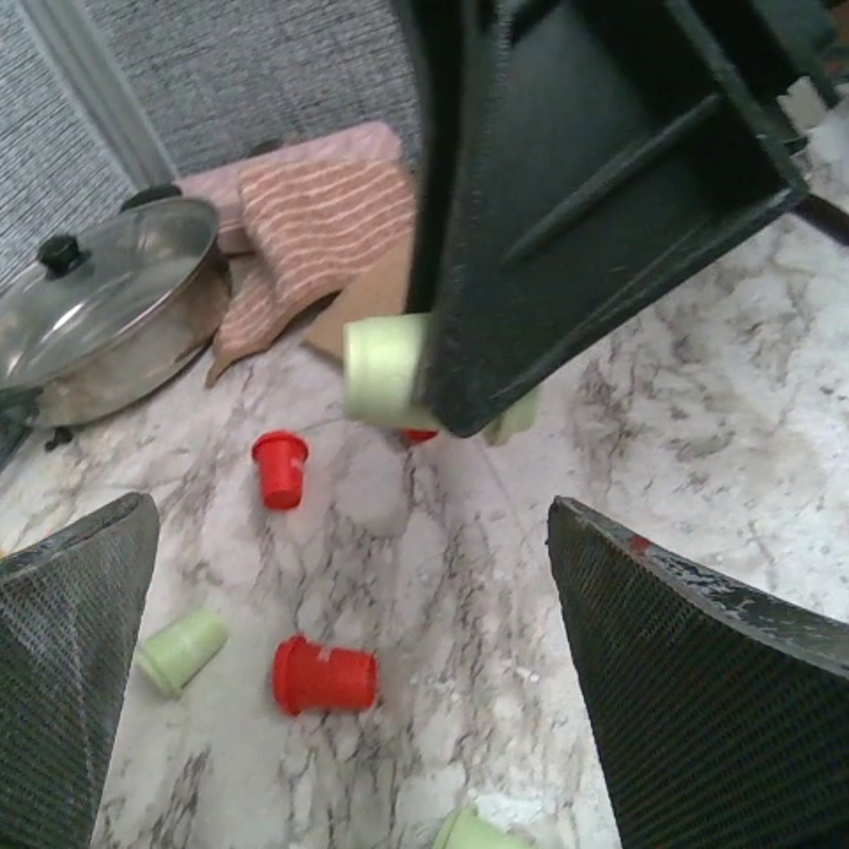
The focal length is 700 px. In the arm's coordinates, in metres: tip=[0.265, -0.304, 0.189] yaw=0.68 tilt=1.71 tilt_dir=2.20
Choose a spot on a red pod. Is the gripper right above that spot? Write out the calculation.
Red pod: pixel (315, 676)
Going straight down, the gripper lands at: (516, 808)
Error right in the picture ≈ -0.076 m
Error up in the picture ≈ 0.056 m
Picture right, in the arm's axes = (cos(yaw), sin(yaw)) = (cos(0.68), sin(0.68)) = (0.778, 0.629)
Picture up, in the arm's axes = (-sin(yaw), cos(yaw)) = (-0.629, 0.778)
Move = error right · picture right + error up · picture up = -0.076 · (0.778, 0.629) + 0.056 · (-0.629, 0.778) = (-0.094, -0.004) m
Target = tip + move = (0.265, -0.304) + (-0.094, -0.004) = (0.171, -0.308) m
Distance to move = √((-0.094)² + (-0.004)²) = 0.094 m
Lined up (within 0.02 m)? 0.094 ≥ 0.02, so no
